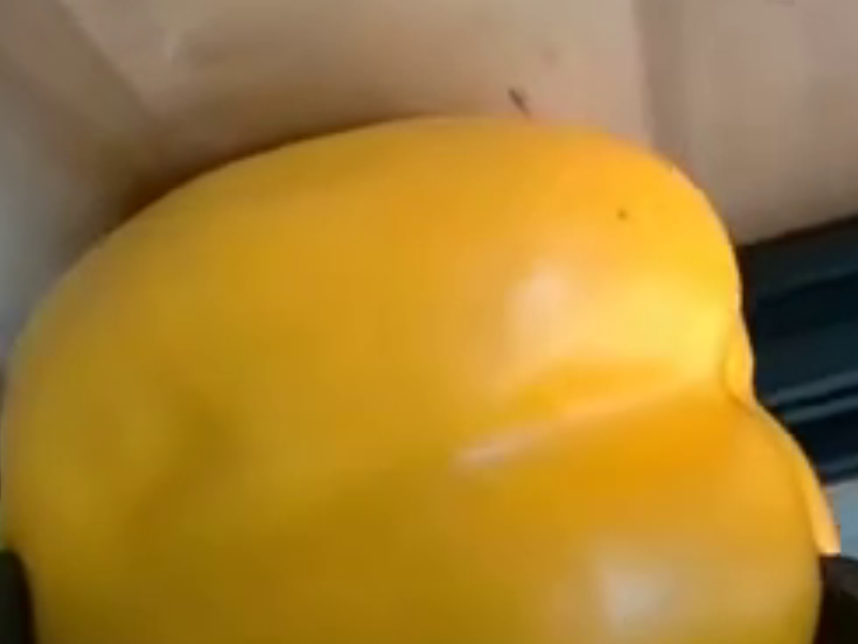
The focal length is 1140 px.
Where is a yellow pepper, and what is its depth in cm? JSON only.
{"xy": [404, 512], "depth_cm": 8.7}
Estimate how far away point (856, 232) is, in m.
0.139
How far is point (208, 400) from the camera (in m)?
0.089
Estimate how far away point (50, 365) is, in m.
0.096
